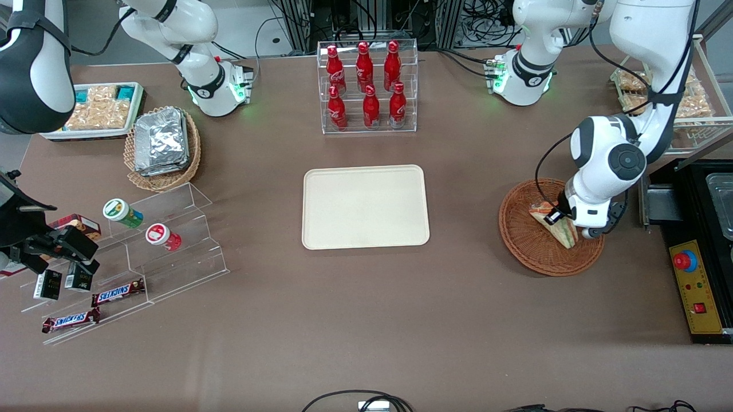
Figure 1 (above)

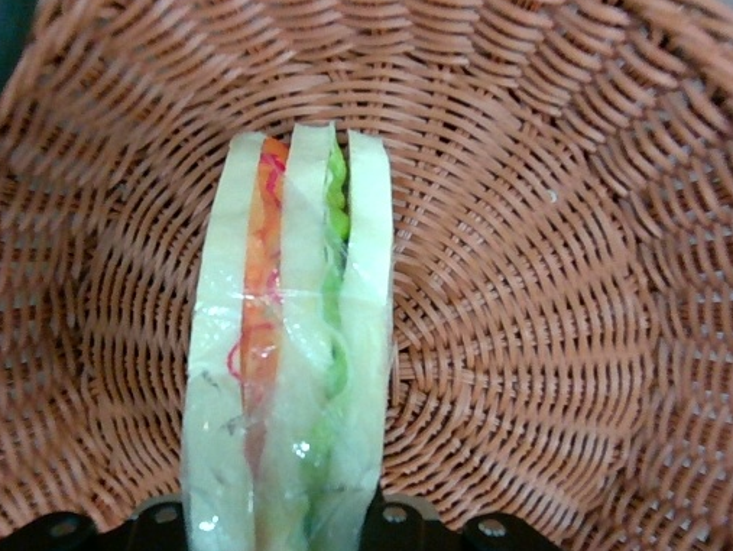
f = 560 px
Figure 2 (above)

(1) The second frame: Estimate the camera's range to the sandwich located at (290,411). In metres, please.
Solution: ~0.122 m.
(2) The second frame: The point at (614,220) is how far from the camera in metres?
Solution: ~0.203 m.
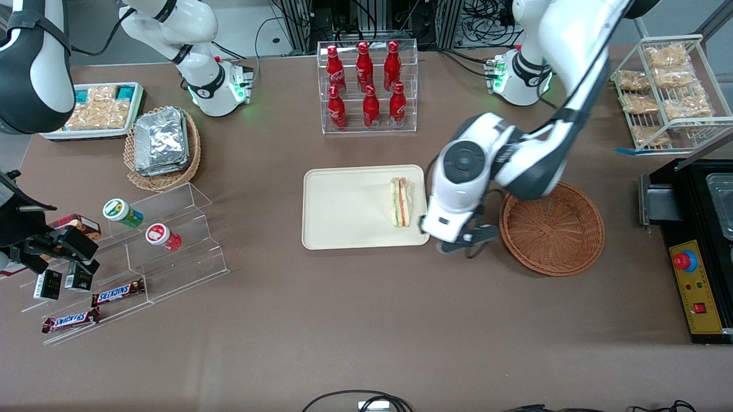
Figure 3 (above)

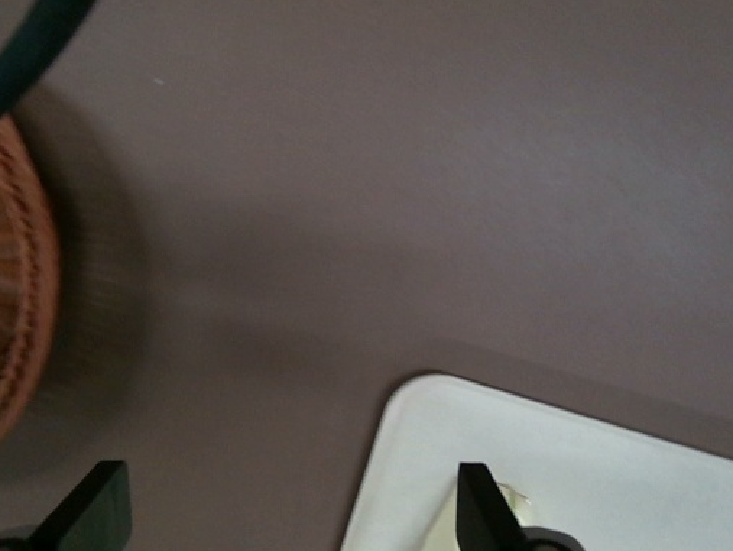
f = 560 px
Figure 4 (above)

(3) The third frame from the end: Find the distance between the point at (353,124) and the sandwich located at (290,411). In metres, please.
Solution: ~0.111 m.
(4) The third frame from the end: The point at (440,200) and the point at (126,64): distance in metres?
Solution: ~0.111 m.
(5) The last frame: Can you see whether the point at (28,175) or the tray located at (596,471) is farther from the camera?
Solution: The tray located at (596,471).
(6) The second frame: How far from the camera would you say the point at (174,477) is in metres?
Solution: ~0.216 m.
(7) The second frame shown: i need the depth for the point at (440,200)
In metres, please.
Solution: ~0.197 m.
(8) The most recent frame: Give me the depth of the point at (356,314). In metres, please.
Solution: ~0.347 m.
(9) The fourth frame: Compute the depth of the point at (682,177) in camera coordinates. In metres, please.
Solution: ~0.326 m.
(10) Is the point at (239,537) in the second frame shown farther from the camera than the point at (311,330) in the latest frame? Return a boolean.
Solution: False
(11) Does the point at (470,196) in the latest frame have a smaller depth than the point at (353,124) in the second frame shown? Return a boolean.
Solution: False
